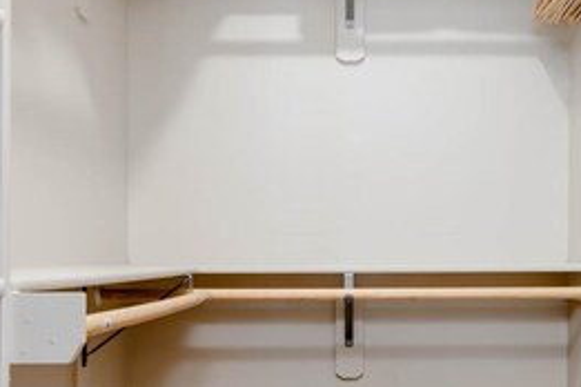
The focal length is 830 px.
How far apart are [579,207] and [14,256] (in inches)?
56.7

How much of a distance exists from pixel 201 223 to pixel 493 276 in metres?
0.86

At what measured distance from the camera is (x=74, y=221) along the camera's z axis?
200 cm

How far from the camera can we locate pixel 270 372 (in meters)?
2.44

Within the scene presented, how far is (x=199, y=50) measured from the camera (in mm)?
2441

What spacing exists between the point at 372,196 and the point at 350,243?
0.15 metres

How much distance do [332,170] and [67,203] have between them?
794mm

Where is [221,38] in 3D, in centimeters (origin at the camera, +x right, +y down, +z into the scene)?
(-20, -45, 244)

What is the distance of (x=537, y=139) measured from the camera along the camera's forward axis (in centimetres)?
238

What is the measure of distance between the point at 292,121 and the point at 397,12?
17.4 inches

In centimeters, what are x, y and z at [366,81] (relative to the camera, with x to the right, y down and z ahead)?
(22, -33, 241)

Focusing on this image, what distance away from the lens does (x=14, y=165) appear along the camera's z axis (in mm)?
1642

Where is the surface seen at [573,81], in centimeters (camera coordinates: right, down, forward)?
(82, -32, 232)

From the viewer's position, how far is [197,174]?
8.07ft

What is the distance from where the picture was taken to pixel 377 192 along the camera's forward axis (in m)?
2.43

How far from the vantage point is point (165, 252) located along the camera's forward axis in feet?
8.13

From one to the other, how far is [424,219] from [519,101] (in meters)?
0.44

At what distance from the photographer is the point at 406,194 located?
7.93 feet
